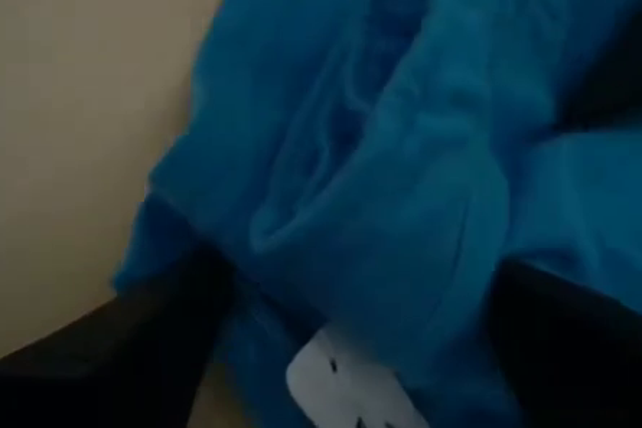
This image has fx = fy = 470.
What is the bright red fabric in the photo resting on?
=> The fabric is blue, not red; it's on a pale beige surface.
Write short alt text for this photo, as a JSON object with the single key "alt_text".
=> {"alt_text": "Dim close-up of crumpled blue fabric on a pale surface, with dark gripper fingers at both sides and a white item at the bottom"}
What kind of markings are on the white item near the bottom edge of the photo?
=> Small dark marks
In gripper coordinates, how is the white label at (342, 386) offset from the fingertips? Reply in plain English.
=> 3 millimetres left, 14 millimetres down and 22 millimetres back in the hand's frame.
